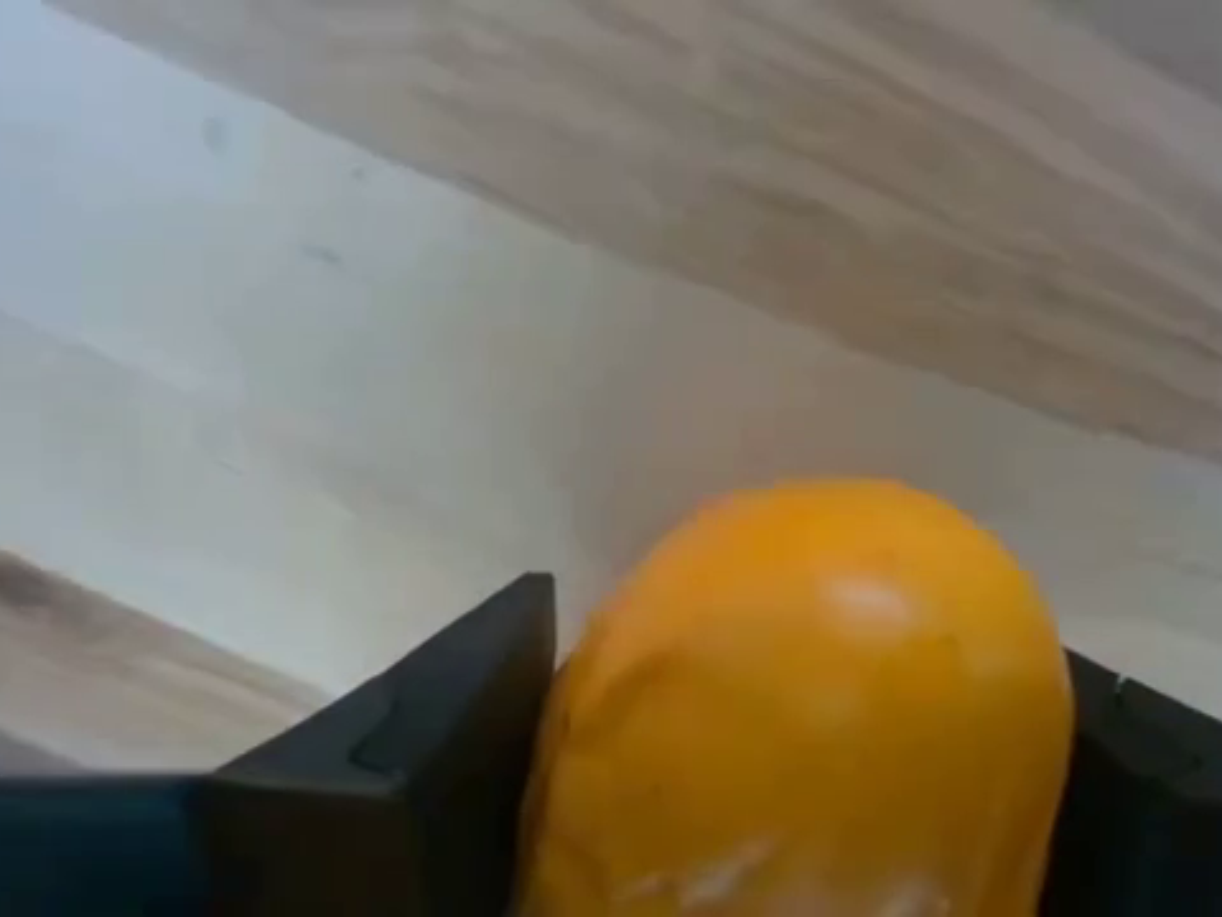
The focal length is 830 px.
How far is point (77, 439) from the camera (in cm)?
12.4
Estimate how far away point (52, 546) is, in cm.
13.4
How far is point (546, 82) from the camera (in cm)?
9.4
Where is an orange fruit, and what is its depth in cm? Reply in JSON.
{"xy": [808, 729], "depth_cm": 6.4}
